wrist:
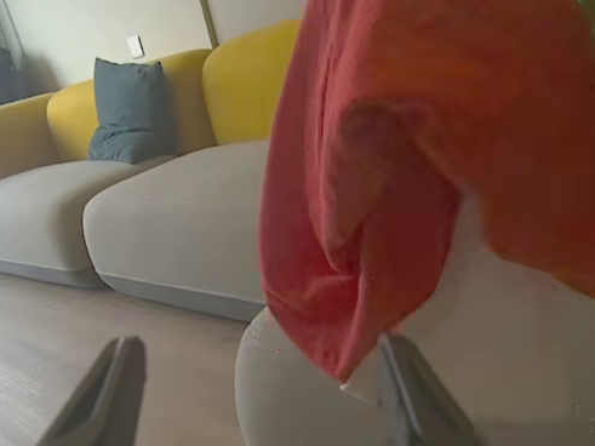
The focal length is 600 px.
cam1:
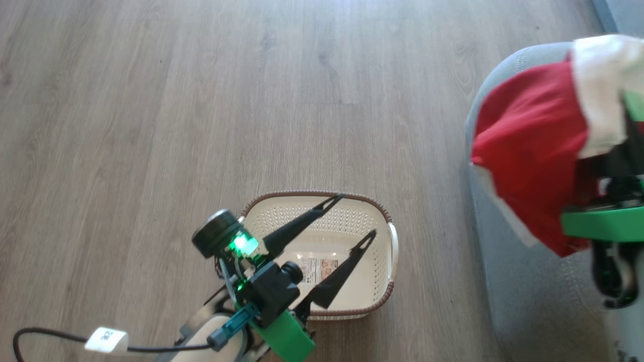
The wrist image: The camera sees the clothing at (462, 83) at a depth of 0.19 metres.
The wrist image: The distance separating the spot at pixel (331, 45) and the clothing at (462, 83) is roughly 0.06 metres.
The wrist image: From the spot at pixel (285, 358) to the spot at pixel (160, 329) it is 0.99 metres.
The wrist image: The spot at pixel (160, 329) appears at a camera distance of 1.54 metres.
